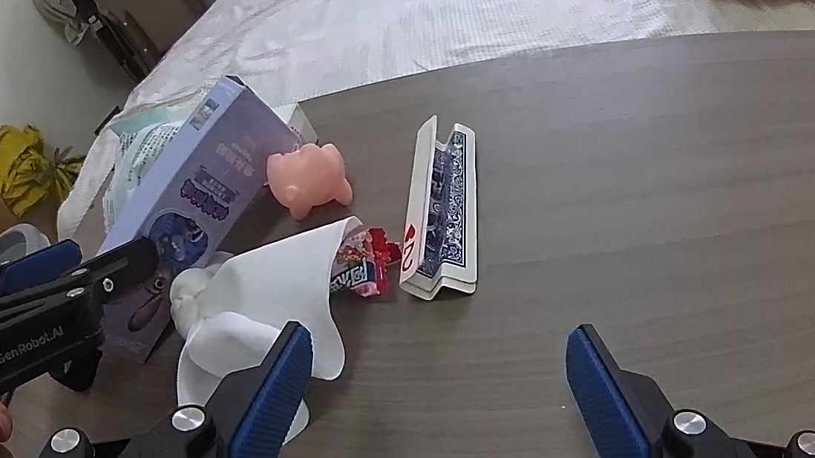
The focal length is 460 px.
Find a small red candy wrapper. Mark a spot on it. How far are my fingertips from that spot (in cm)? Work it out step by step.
Where the fingertips would meet: pixel (444, 339), depth ≈ 12.9 cm
Small red candy wrapper: pixel (366, 270), depth ≈ 17.8 cm
Forward = object depth − fingertip depth = 17.8 − 12.9 = 4.9 cm
Right of the fingertips ≈ -3.0 cm
Down from the fingertips ≈ -1.4 cm
Total distance = √(forward² + right² + down²) = √(4.9² + (-3.0)² + (-1.4)²) = 5.9 cm
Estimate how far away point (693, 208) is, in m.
0.17
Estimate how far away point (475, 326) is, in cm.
16.4
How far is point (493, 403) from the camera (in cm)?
14.3
